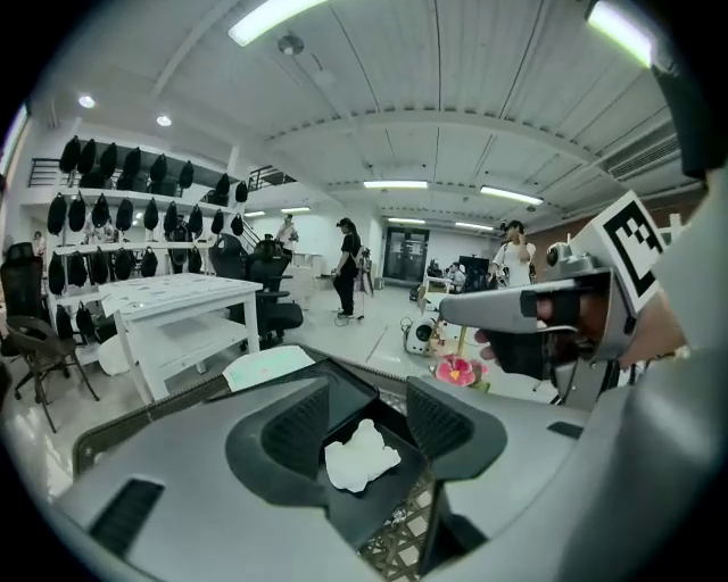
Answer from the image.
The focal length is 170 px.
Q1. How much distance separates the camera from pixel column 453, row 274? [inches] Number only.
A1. 172.1

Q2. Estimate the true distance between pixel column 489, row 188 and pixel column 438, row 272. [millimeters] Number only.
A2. 2389

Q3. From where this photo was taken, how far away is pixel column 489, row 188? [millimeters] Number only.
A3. 2343

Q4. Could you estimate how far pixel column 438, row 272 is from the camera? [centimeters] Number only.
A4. 434.8

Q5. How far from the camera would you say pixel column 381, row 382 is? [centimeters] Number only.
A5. 40.5

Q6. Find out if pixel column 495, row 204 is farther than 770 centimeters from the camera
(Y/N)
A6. N

